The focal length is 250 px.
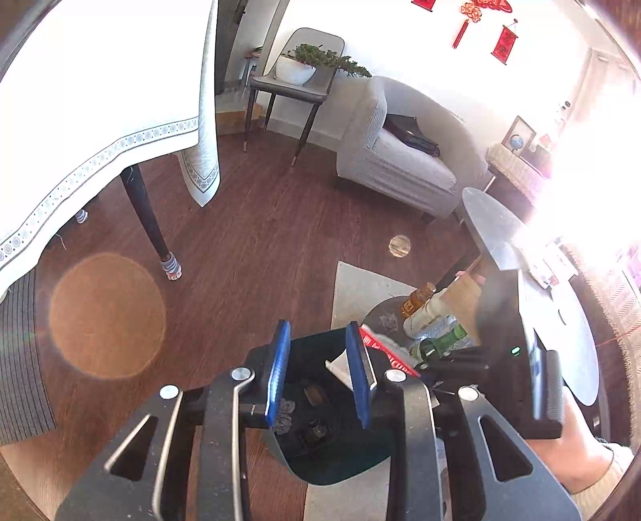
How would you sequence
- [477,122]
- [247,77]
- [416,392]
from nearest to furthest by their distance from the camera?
[416,392], [477,122], [247,77]

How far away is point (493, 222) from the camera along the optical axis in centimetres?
32.1

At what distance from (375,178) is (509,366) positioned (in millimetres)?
1140

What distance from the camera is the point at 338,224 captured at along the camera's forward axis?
41.81 inches

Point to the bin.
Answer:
[341,477]

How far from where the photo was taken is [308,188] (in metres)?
1.18

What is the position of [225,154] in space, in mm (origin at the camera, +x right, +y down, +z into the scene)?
(-505, -603, 1179)

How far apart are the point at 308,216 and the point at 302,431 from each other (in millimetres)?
813

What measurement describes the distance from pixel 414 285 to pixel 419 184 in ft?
1.67

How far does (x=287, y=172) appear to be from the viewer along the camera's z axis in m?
1.23

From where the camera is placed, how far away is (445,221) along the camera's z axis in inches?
60.62

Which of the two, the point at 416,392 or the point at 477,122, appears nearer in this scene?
the point at 416,392

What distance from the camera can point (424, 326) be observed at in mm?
563

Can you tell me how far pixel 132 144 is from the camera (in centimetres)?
23.0

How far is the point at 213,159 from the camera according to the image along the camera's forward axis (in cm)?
41.0

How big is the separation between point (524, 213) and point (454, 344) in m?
1.70

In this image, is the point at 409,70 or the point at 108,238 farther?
the point at 409,70

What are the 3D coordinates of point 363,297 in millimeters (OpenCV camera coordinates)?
(155, 109, 835)
